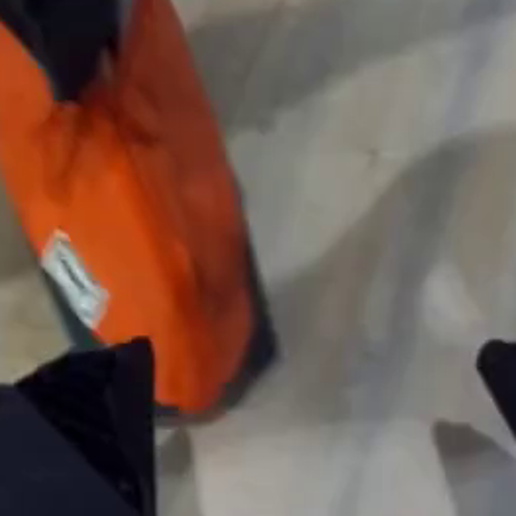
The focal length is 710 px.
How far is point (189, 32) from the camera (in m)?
0.40
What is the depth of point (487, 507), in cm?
26.0
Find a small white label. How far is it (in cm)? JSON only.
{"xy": [81, 289], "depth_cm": 28.1}
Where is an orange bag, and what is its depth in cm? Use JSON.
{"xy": [112, 161], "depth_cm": 24.5}
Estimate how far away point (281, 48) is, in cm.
38.7
